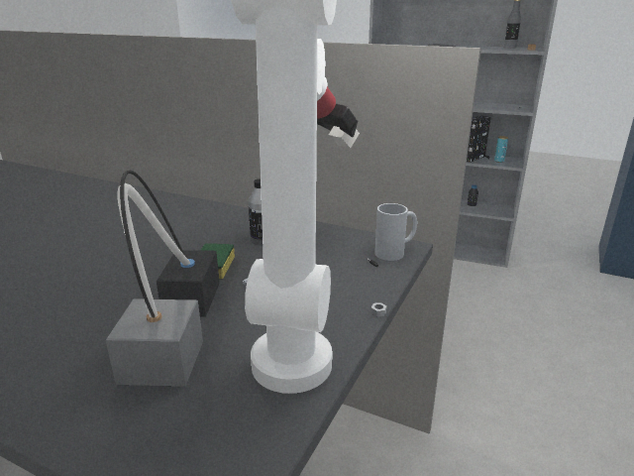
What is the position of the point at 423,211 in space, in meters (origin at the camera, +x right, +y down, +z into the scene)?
(0.309, -0.076, 1.444)

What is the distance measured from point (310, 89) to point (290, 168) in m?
0.098

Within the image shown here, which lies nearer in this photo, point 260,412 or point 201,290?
point 260,412

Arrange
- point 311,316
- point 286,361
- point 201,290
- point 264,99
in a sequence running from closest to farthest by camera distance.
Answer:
point 264,99 → point 311,316 → point 286,361 → point 201,290

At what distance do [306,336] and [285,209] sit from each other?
0.204 m

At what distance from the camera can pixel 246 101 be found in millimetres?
1561

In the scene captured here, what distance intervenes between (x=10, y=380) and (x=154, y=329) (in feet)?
0.812

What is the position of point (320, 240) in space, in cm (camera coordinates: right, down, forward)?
(0.8, 0.6, 120.8)

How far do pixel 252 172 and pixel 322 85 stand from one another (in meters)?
0.737

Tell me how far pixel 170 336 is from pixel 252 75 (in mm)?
1015

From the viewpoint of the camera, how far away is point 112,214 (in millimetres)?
1355

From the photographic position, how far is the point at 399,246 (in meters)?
1.105

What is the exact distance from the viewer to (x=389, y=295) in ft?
3.237

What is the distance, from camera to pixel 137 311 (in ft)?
2.567

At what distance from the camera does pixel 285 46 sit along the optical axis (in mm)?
572

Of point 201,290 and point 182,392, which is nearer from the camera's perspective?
point 182,392

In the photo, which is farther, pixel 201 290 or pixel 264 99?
pixel 201 290

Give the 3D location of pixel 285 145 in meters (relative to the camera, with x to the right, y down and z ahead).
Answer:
(-0.039, -0.114, 0.616)

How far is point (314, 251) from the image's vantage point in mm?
703

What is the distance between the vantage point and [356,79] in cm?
137.8

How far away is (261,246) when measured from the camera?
118.0cm

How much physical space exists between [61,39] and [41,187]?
617mm

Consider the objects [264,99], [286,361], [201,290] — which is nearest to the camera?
[264,99]
